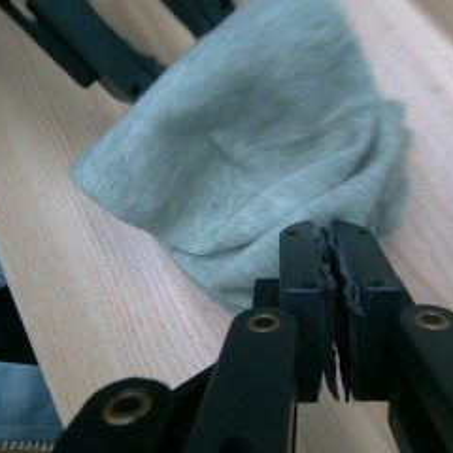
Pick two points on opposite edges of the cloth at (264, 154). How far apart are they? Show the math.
Actual span ~ 4.7 cm
Edges: (175, 63), (329, 220)
Span in pixels = sqrt((329 - 175)**2 + (220 - 63)**2) = 220 px
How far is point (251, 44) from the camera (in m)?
0.091
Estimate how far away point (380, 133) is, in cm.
9.9
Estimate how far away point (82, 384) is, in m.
0.128
